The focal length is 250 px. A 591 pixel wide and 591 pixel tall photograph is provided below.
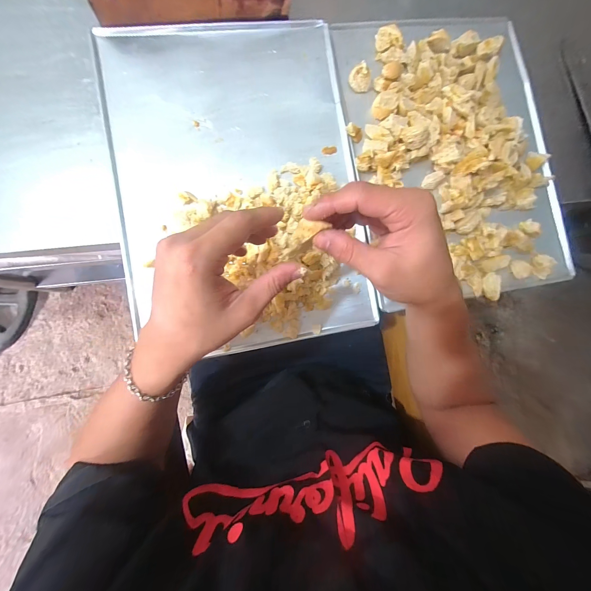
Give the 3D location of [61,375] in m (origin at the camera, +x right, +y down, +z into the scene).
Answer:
(-0.979, 0.335, 1.043)

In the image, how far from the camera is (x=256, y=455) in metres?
0.40

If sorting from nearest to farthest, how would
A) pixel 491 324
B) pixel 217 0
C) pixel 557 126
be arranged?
1. pixel 217 0
2. pixel 557 126
3. pixel 491 324

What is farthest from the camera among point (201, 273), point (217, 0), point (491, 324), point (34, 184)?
point (491, 324)

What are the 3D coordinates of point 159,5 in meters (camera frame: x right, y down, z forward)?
(-0.176, -0.375, 0.322)

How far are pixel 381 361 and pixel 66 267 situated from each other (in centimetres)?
117.2

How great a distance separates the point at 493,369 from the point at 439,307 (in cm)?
143.4

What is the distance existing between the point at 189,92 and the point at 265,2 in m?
0.16

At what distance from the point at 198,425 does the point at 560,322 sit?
6.307ft

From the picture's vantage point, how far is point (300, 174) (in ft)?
1.15

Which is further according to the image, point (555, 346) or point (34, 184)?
point (555, 346)

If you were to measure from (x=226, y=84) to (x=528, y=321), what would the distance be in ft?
5.59

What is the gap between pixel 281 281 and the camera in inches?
8.18

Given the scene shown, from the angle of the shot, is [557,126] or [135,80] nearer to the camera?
[135,80]

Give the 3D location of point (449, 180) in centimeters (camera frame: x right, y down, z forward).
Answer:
(23.3, -17.4, 37.7)

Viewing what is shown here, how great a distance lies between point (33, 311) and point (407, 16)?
61.73 inches

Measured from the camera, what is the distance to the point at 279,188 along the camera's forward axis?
0.34 metres

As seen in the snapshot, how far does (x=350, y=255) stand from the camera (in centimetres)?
20.9

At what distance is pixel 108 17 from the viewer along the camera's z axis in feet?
1.04

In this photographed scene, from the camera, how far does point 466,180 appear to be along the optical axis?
14.22 inches

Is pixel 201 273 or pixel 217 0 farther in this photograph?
pixel 217 0

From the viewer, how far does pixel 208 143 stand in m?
0.35

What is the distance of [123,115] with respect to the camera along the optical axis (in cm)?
33.2
